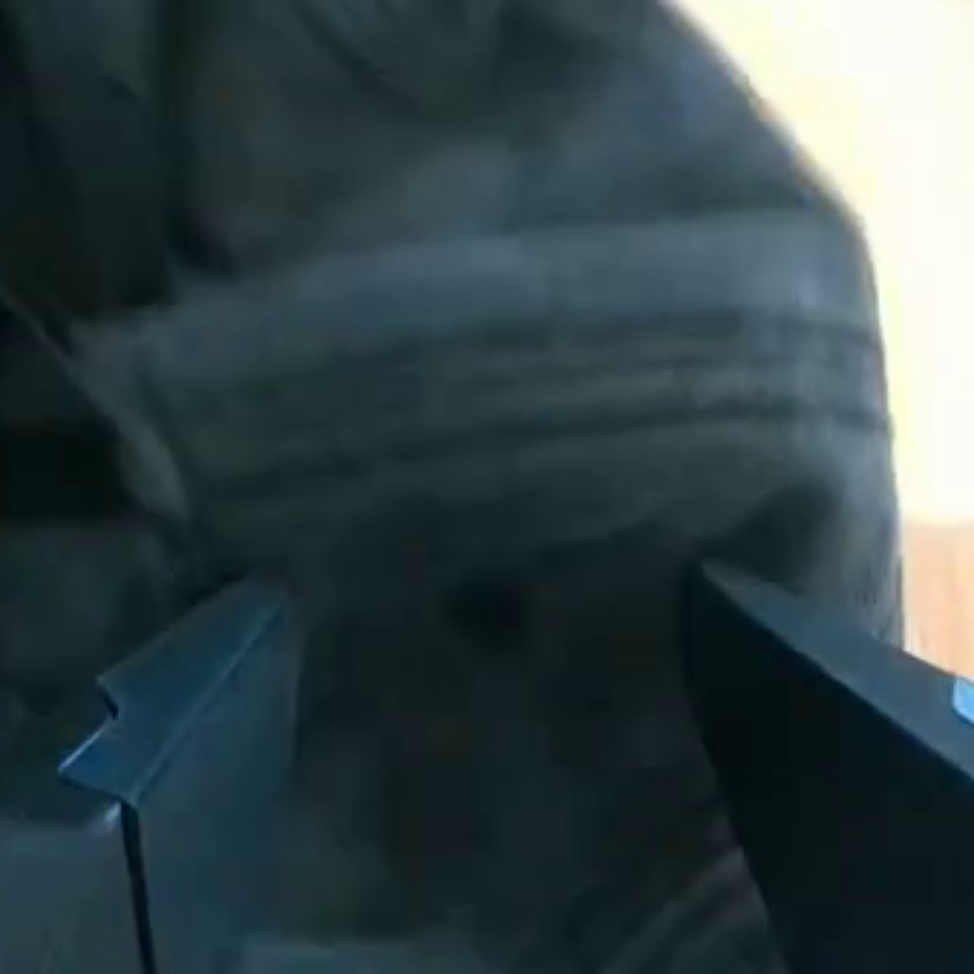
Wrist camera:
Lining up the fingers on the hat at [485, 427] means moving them 3 mm left and 17 mm up.
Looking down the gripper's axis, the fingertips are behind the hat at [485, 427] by 17 mm.
